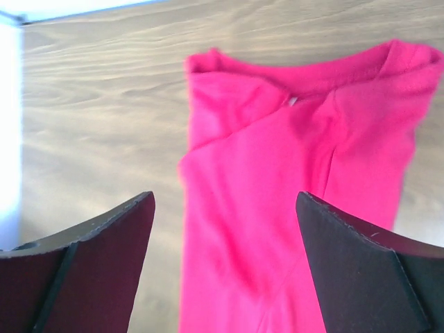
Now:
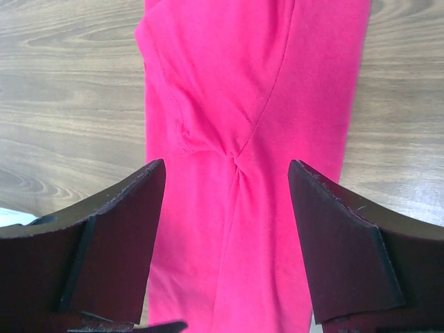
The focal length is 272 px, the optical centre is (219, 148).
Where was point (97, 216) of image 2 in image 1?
on the gripper
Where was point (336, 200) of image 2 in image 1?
on the gripper
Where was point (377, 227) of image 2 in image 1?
on the gripper
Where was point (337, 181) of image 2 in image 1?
hidden
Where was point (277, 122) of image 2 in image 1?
hidden
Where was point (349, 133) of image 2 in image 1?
hidden
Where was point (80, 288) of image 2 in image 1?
on the gripper
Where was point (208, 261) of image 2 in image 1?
out of view
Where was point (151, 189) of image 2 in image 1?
on the gripper
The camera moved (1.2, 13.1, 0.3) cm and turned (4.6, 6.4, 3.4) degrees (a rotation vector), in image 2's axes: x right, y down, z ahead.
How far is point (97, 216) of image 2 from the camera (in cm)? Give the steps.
Match in image 1: it moves with the camera, so can't triangulate
Depth by eye ≈ 8.0 cm
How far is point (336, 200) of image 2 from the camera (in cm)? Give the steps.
Match in image 1: it moves with the camera, so can't triangulate
Depth by eye ≈ 9.3 cm
